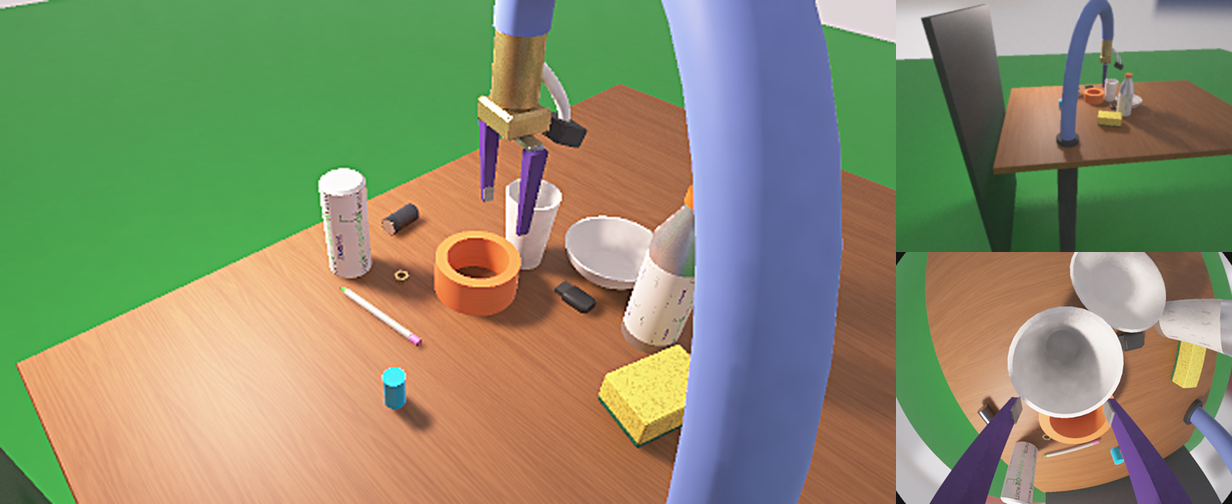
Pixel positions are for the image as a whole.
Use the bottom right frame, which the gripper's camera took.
The segment joining the cup seen at x=1065, y=361 and the plug seen at x=1131, y=340 has a length of 10 centimetres.
The segment joining the surface at x=1082, y=466 and the nut seen at x=1045, y=437 has a length of 17 centimetres.
The segment joining the bowl seen at x=1119, y=288 and the pen seen at x=1072, y=448 has a length of 30 centimetres.
The segment joining the battery seen at x=986, y=413 and the cylinder seen at x=1117, y=455 has a length of 29 centimetres.
The segment joining the surface at x=1094, y=478 and the surface at x=1147, y=389 has a length of 35 centimetres.
The segment joining the surface at x=1148, y=374 and the can seen at x=1020, y=475 has a length of 28 centimetres.
A straight line from the surface at x=1033, y=438 to the surface at x=1076, y=300 would be 26 centimetres long.
